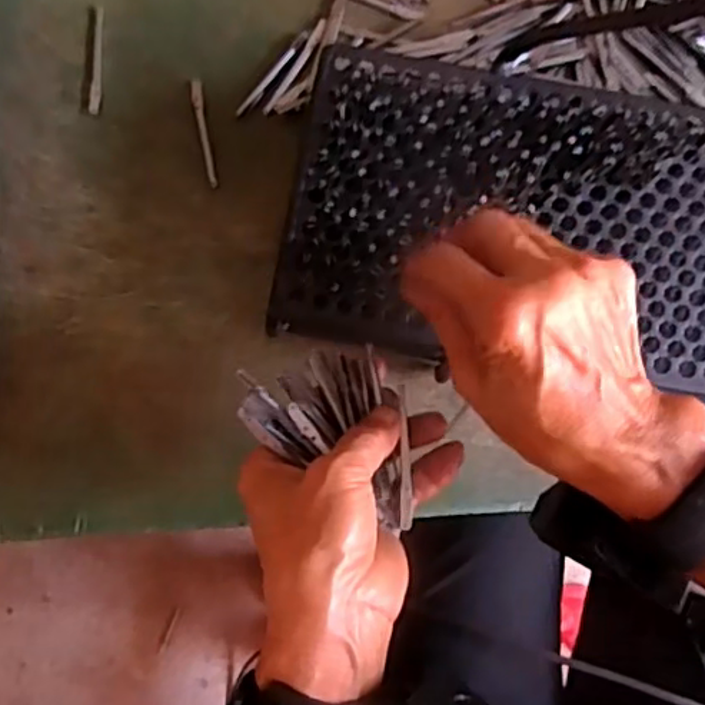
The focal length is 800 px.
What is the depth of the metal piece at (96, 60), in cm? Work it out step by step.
Opposite edges: (98, 6), (94, 116)
Physical size: about 6.6 cm
Apparent size = sqrt((98 - 94)^2 + (116 - 6)^2) = 110 px
Distance from the camera = focal length * physical size / apparent size = 800 * 6.6 / 110 = 48.0 cm
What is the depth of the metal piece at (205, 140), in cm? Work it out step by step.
Opposite edges: (194, 78), (212, 188)
Physical size: about 6.6 cm
Apparent size = sqrt((212 - 194)^2 + (188 - 78)^2) = 111 px
Distance from the camera = focal length * physical size / apparent size = 800 * 6.6 / 111 = 47.6 cm
